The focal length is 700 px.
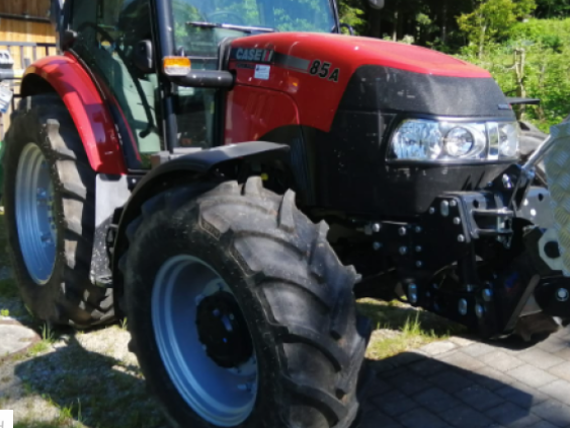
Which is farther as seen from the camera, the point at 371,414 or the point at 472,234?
the point at 371,414

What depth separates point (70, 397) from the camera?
3518mm

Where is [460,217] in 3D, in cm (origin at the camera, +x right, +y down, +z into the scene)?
(65, 1, 259)

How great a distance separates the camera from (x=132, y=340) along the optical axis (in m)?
3.09

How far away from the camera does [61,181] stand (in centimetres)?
390

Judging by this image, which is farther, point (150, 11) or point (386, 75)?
point (150, 11)

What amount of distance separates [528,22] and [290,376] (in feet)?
74.3

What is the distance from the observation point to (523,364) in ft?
12.9

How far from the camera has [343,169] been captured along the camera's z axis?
284cm

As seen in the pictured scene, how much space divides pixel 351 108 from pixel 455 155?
448 millimetres

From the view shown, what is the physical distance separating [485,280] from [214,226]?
112 cm

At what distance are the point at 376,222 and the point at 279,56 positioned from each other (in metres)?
0.86

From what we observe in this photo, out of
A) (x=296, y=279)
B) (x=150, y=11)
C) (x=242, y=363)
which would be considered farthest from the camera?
(x=150, y=11)

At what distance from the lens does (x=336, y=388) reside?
2414mm

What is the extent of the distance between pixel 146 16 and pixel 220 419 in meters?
2.11

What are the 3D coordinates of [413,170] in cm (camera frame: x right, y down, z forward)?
(50, -17, 271)

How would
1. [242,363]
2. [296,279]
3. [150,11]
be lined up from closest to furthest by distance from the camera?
1. [296,279]
2. [242,363]
3. [150,11]

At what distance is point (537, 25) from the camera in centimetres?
2183

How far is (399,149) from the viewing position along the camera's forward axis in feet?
8.90

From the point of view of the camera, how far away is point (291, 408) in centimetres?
241

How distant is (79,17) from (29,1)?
9.47 meters

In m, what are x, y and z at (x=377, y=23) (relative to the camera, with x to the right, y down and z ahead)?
(2.88, -5.93, 21.57)
